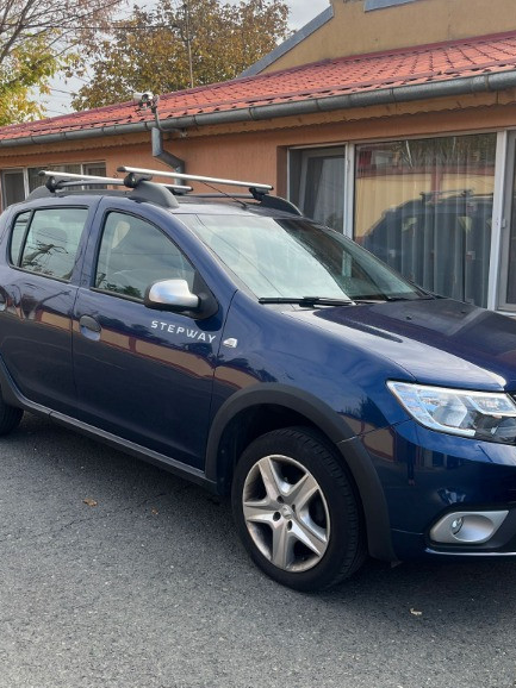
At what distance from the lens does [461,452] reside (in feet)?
8.17

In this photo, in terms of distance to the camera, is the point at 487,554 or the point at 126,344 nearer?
the point at 487,554

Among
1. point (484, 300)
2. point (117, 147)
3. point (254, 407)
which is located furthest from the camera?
point (117, 147)

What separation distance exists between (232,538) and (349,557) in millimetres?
880

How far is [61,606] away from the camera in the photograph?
9.29ft

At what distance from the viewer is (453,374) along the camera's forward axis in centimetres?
262

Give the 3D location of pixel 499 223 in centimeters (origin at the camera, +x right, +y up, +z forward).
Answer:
(213, 106, 587)

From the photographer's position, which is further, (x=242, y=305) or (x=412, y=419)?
(x=242, y=305)

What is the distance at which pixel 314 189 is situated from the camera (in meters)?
7.42

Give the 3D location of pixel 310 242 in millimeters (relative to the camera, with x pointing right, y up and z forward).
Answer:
(304, 590, 3892)

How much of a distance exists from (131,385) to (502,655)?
2.05 m

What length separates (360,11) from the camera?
9130 mm

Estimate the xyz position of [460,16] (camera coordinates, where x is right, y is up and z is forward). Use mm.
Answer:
(2498, 4049, 8171)

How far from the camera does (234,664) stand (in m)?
2.49

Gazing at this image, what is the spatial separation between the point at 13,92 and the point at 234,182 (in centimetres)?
1365

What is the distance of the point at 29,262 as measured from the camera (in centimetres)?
438

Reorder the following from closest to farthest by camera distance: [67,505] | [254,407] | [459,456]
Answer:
[459,456]
[254,407]
[67,505]

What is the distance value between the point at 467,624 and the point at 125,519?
1.80 m

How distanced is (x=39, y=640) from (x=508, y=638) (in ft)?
5.91

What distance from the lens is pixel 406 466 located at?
8.27 ft

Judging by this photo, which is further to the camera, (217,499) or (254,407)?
(217,499)

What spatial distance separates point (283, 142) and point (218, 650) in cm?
575

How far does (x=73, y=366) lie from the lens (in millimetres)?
3844
